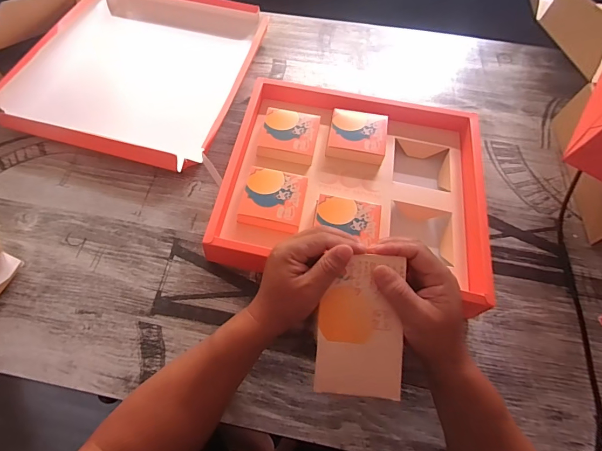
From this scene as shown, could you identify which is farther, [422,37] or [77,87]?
[422,37]

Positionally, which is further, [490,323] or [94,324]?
[490,323]

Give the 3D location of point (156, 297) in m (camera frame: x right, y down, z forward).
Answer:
(-0.197, 0.097, 0.469)

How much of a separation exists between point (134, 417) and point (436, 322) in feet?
1.01

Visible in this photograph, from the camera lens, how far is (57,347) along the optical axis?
0.42 m

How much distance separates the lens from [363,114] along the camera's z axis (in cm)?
60.6

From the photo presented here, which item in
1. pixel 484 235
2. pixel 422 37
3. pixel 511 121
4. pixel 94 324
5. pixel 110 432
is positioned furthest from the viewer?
pixel 422 37

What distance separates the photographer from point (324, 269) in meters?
0.36

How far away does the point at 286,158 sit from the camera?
549 mm

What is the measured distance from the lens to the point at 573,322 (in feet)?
1.74

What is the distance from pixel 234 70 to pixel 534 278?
608 mm

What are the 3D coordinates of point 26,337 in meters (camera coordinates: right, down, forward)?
(-0.351, 0.143, 0.423)

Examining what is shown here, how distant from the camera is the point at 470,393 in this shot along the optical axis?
14.63 inches

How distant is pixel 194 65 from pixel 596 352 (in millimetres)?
783

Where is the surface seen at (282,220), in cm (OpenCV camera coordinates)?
(-2.8, -0.7, 49.1)

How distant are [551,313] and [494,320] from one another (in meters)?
0.08

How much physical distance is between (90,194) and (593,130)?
705 mm

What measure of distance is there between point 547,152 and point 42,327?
827mm

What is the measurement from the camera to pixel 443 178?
607mm

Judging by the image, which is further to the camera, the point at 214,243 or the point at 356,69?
the point at 356,69

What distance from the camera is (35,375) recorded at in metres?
0.41

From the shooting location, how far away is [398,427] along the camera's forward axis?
1.447ft

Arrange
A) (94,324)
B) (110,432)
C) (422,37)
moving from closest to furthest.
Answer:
(110,432), (94,324), (422,37)
